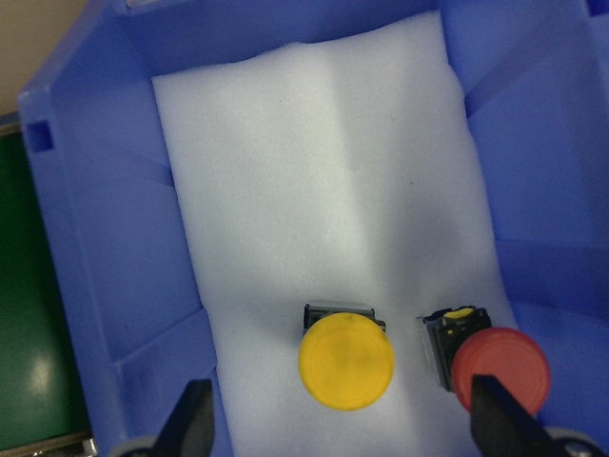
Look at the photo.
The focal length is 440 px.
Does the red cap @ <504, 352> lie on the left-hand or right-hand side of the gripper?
Right.
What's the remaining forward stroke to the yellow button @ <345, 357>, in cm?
1.9 centimetres.
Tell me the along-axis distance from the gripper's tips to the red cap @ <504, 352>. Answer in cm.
2.0 centimetres.
